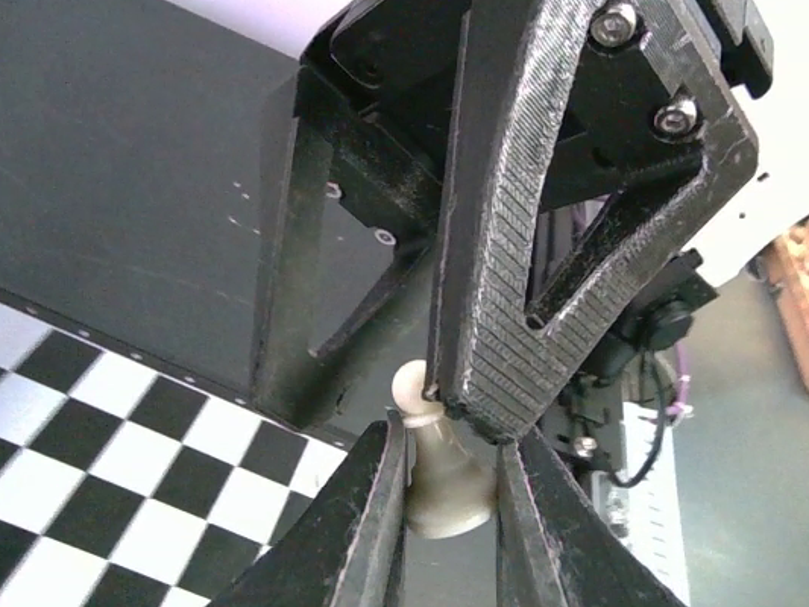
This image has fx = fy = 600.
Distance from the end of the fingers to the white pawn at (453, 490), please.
about 0.5 in
